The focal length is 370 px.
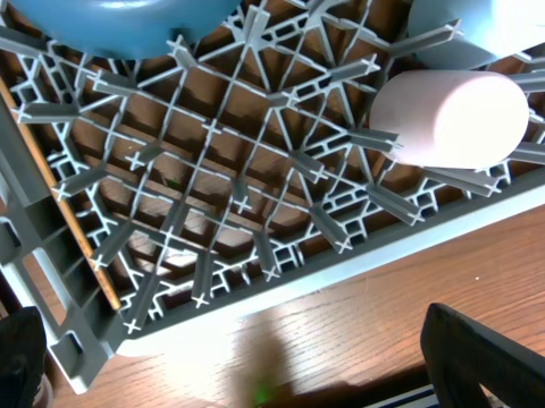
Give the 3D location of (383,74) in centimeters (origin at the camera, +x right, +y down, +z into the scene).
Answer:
(8.9, -10.6, 30.9)

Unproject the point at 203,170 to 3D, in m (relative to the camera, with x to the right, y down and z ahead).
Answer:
(-0.059, -0.028, 0.309)

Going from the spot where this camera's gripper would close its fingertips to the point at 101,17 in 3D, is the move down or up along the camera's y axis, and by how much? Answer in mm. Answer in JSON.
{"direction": "up", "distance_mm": 146}

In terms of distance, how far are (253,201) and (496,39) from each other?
206 millimetres

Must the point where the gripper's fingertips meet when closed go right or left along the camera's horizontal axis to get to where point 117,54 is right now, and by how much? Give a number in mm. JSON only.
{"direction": "left", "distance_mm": 96}

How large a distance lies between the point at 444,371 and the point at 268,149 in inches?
9.58

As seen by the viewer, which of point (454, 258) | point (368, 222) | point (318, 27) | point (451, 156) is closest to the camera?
point (451, 156)

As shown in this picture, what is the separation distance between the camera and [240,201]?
0.29m

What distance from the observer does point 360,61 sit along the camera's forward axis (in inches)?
9.88

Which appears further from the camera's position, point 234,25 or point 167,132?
point 167,132

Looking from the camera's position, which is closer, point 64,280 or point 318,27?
point 64,280

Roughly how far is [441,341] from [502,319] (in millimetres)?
378

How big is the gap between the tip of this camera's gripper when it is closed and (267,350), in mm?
306

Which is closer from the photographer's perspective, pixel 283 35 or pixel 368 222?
pixel 283 35

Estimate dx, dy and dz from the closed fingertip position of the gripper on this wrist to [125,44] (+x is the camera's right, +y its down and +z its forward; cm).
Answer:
(-8.5, -13.8, 13.3)

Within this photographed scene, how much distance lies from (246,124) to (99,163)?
129 mm

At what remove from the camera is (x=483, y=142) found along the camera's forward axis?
234 millimetres

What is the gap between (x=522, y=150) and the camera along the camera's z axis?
297 millimetres

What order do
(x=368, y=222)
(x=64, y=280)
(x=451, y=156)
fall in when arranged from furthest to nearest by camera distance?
1. (x=368, y=222)
2. (x=64, y=280)
3. (x=451, y=156)

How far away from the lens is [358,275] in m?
0.37

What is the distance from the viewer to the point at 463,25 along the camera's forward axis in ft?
0.78

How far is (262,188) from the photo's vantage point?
331mm

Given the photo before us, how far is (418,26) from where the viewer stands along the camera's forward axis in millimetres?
278

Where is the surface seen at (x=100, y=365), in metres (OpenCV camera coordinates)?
(-0.137, 0.129, 0.279)

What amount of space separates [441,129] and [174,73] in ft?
0.65

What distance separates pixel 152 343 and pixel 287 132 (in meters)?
0.23

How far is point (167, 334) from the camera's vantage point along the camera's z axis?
329mm
